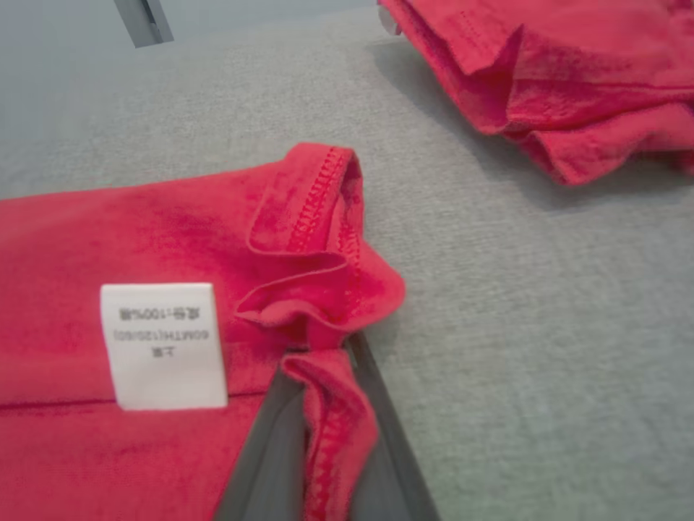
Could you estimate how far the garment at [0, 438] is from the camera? Close to 8.4 cm.
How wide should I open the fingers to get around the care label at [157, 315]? I'd estimate 2.6 cm.
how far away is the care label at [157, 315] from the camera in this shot Around 7.6 cm.
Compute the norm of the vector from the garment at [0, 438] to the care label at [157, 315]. roughly 5.3 cm
